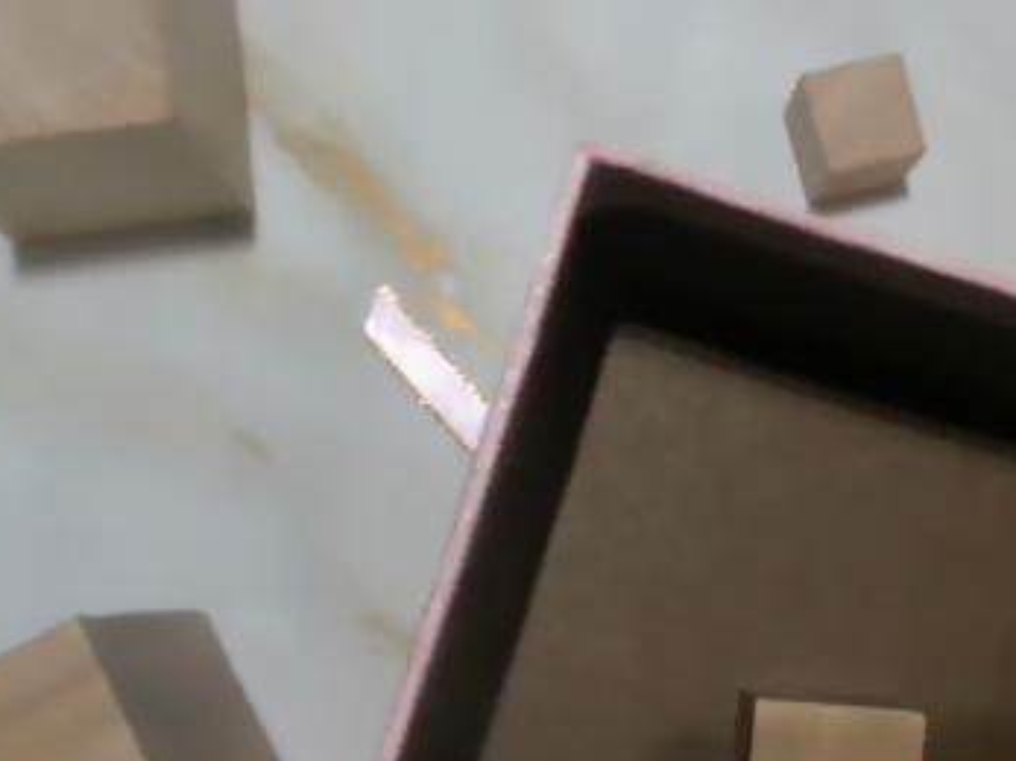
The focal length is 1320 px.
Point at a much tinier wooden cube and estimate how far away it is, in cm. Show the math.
Position in the image: (856, 133)
Edges: (792, 145), (917, 114)
Apparent span = √((917 − 792)² + (145 − 114)²) = 129 px
Physical span ≈ 2.4 cm
Distance from the camera = focal length × physical span ÷ apparent span = 1320 × 2.4 ÷ 129 = 24.6 cm
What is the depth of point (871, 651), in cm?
25.3
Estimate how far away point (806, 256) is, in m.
0.19
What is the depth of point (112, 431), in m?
0.26
